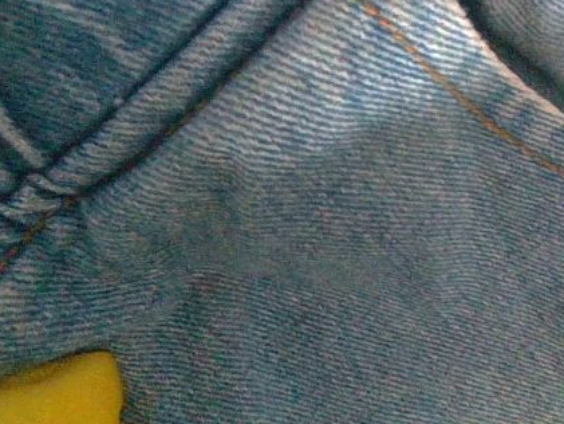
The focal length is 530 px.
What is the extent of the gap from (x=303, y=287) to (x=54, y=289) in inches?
1.77

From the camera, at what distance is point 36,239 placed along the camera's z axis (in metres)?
0.087

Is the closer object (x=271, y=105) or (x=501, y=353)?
(x=271, y=105)

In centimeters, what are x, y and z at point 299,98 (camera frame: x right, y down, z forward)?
(0.3, -1.9, 8.6)

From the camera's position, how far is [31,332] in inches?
3.49

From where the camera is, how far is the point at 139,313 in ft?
0.321

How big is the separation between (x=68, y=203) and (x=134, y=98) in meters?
0.020

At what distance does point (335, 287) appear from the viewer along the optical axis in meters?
0.109

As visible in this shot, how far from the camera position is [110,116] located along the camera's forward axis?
8.4cm

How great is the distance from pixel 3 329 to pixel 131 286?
2.0cm

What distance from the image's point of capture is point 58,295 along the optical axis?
0.295 feet

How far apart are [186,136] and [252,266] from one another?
0.031 metres

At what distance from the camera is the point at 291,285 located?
0.353ft

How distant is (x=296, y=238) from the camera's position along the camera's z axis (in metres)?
0.099

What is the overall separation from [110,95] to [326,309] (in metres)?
0.058

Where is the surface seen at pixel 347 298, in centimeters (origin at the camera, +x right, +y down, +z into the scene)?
(1.4, 1.8, 11.0)

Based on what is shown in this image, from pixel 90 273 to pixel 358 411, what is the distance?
0.198 feet

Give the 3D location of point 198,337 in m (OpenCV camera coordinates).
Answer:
(-0.015, 0.024, 0.104)

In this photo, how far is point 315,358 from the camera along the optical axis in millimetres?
109

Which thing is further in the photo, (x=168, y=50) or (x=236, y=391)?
(x=236, y=391)

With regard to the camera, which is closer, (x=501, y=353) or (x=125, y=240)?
(x=125, y=240)
